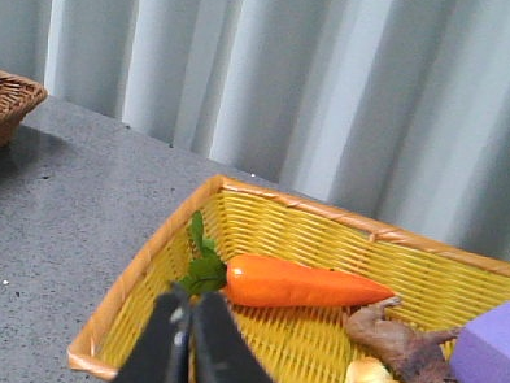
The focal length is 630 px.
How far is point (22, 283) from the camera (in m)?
0.500
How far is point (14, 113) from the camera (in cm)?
63.4
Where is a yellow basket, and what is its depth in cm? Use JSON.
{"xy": [447, 284], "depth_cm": 53.1}
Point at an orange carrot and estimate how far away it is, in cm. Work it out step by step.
Location: (258, 281)
Edges: (226, 277), (391, 295)
Apparent span = √((391 − 226)² + (295 − 277)²) = 166 px
Physical span ≈ 13.7 cm
Depth = focal length × physical span ÷ apparent span = 630 × 13.7 ÷ 166 = 52.0 cm
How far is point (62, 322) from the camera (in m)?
0.469
